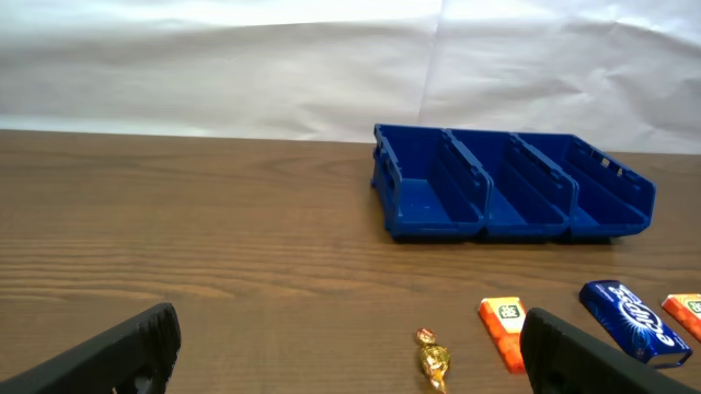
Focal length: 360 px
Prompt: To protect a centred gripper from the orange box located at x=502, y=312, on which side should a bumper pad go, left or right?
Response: right

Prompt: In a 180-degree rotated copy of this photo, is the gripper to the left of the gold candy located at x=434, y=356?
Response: no

